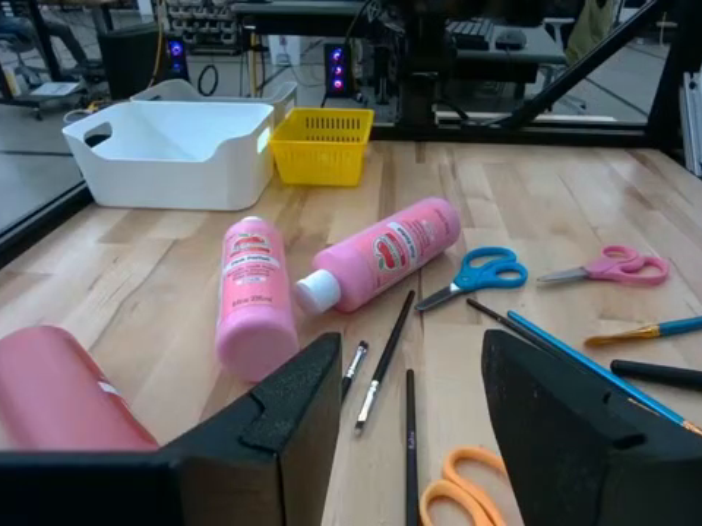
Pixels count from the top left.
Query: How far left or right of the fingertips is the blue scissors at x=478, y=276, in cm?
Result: I'd say 8 cm right.
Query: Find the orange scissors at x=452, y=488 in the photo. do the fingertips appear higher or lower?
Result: The fingertips are higher in the photo.
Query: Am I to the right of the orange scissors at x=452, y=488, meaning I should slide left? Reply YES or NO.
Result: NO
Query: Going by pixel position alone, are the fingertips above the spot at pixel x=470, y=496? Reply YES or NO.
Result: YES.
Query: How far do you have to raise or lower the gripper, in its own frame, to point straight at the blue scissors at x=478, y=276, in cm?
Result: For the arm to point straight at the blue scissors at x=478, y=276, its up/down shift in the end effector's frame is 9 cm down.
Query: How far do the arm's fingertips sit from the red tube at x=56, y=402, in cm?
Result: Around 19 cm to the red tube at x=56, y=402.
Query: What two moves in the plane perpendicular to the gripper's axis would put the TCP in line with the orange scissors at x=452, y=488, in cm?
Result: Move the gripper 3 cm right and 13 cm down.
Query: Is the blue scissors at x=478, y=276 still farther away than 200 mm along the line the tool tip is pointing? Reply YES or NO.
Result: YES
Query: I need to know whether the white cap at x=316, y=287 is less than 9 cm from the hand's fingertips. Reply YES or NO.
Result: NO
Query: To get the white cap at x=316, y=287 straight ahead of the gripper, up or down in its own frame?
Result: In the tool frame, pointing straight at the white cap at x=316, y=287 requires the gripper to move down.
